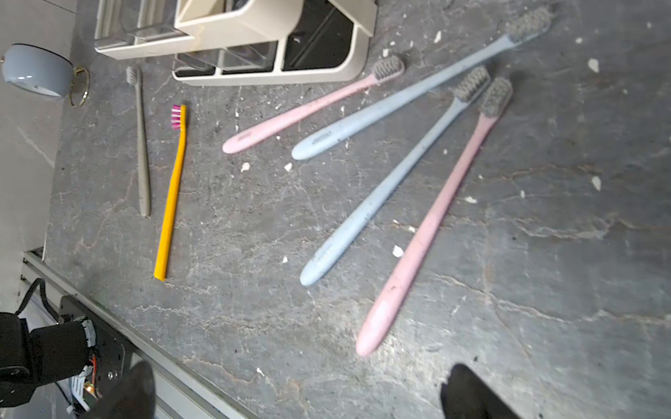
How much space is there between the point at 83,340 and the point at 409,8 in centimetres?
50.2

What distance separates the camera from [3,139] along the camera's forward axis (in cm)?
58.6

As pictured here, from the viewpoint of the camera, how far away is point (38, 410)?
0.559 m

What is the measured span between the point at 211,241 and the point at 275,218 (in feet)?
0.283

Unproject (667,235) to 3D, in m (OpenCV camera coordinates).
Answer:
(0.151, 0.010, 0.181)

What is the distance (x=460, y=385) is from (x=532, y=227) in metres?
0.144

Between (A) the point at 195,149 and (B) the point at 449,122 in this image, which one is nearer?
(B) the point at 449,122

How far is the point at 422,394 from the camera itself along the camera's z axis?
0.790ft

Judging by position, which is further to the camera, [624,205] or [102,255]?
[102,255]

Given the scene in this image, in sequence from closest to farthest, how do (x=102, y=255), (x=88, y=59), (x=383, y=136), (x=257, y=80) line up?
(x=383, y=136) < (x=257, y=80) < (x=102, y=255) < (x=88, y=59)

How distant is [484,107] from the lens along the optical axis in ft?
0.684

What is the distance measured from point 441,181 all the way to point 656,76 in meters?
0.111

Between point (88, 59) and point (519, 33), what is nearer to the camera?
point (519, 33)

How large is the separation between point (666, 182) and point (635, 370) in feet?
0.271

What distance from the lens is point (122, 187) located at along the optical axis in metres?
0.449

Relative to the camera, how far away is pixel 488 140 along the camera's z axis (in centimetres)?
22.1

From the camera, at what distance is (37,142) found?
2.053 ft

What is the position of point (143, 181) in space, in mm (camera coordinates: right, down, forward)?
(-230, -32, 410)

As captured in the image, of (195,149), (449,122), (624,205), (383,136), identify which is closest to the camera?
(624,205)

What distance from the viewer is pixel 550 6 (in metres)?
0.204

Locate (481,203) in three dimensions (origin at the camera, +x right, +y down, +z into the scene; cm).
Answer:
(8.5, -0.5, 22.3)

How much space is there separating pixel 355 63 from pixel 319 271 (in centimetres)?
14.6

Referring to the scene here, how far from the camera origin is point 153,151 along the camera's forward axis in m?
0.414
